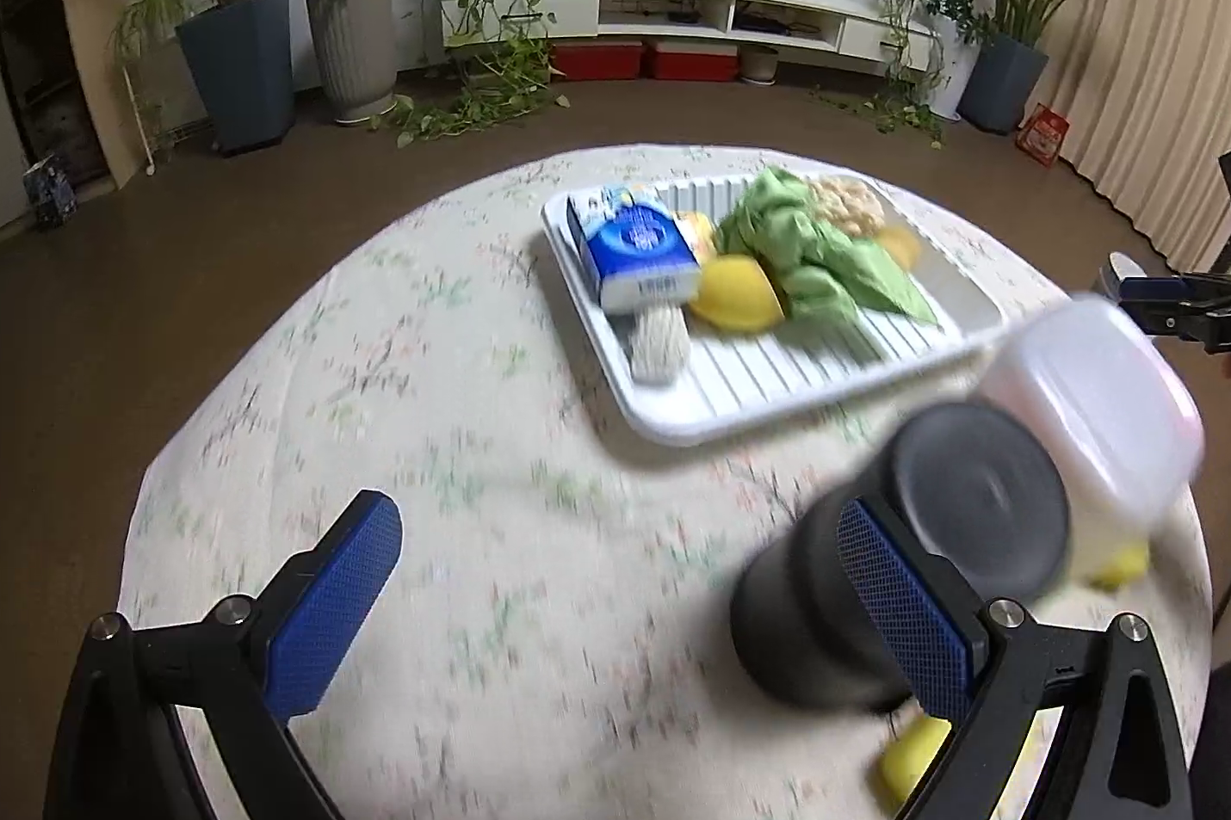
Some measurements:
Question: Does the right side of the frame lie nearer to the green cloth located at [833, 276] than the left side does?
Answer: yes

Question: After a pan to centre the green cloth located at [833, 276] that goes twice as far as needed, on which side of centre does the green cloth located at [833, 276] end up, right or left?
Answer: left

